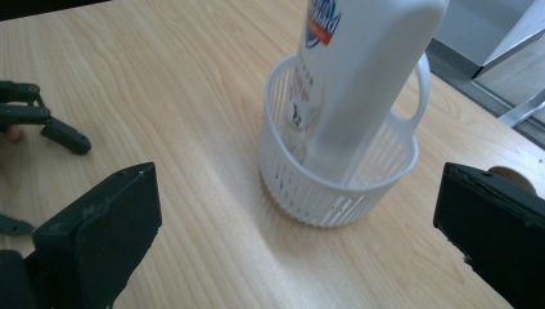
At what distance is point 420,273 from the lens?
23.3cm

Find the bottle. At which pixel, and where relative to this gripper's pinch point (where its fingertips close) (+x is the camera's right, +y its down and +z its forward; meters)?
[360, 71], offset (0.032, -0.045, 0.017)

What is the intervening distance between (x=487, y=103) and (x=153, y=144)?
145.9 centimetres

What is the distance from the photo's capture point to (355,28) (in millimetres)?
122

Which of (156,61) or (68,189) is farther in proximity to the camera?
(156,61)

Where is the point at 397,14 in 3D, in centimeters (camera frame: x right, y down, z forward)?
(4.8, -5.3, 10.6)

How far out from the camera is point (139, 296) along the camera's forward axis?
0.208 metres

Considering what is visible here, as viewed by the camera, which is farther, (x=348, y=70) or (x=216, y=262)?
(x=216, y=262)

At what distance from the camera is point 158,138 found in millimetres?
294

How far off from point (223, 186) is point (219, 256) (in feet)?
0.217

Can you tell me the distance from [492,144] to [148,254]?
383 millimetres

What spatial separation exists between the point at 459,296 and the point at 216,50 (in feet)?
1.256

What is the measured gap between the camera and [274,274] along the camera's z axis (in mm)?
224

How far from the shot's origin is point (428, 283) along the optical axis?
0.750 feet

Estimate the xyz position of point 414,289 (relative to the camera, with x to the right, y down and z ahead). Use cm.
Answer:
(11.6, 11.0, 22.6)

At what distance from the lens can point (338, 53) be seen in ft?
0.443

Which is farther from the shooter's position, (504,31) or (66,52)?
(504,31)

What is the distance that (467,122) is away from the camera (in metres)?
0.343
